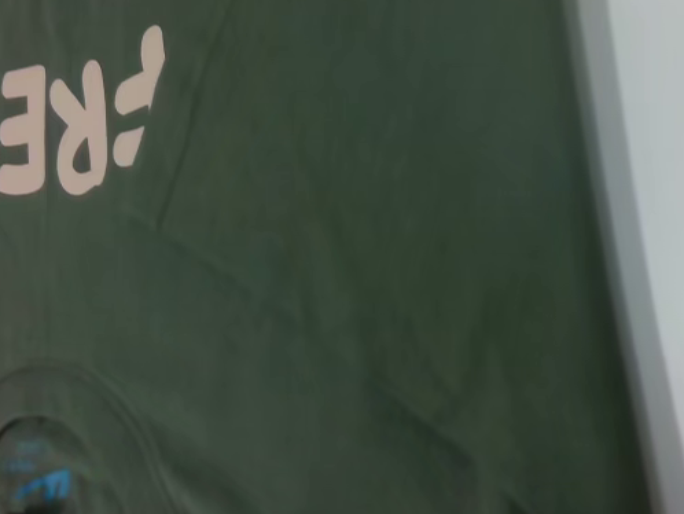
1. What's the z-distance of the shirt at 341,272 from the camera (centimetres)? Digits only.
24.7
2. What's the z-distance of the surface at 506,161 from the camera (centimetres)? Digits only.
21.5
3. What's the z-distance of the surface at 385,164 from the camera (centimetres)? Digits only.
23.9
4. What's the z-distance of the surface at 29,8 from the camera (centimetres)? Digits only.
36.0
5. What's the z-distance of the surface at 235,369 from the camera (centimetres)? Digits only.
27.2
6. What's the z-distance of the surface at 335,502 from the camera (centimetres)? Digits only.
24.3
